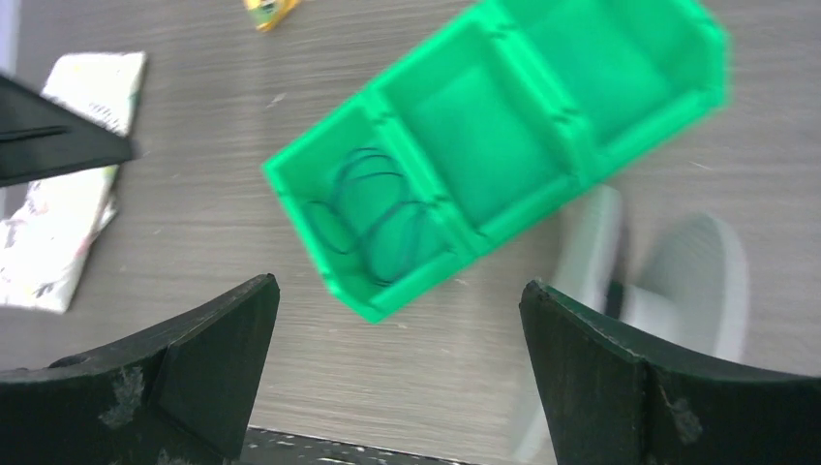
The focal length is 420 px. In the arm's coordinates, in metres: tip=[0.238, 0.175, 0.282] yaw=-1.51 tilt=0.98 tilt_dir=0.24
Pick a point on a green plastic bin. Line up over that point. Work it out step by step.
Green plastic bin: pixel (548, 87)
Spot straight below the gripper: (472, 277)
Error right in the picture ≈ 0.070 m
Error up in the picture ≈ 0.150 m
Picture right, in the arm's axes = (cos(yaw), sin(yaw)) = (cos(-1.51), sin(-1.51)) = (0.061, -0.998)
Picture up, in the arm's axes = (-sin(yaw), cos(yaw)) = (0.998, 0.061)
Move = error right * picture right + error up * picture up = 0.070 * (0.061, -0.998) + 0.150 * (0.998, 0.061) = (0.154, -0.061) m
Goal = tip + move = (0.238, 0.175) + (0.154, -0.061) = (0.392, 0.114) m
Distance to move = sqrt(0.154^2 + (-0.061)^2) = 0.166 m
Lined up to begin with (within 0.02 m)? 0.166 >= 0.02, so no
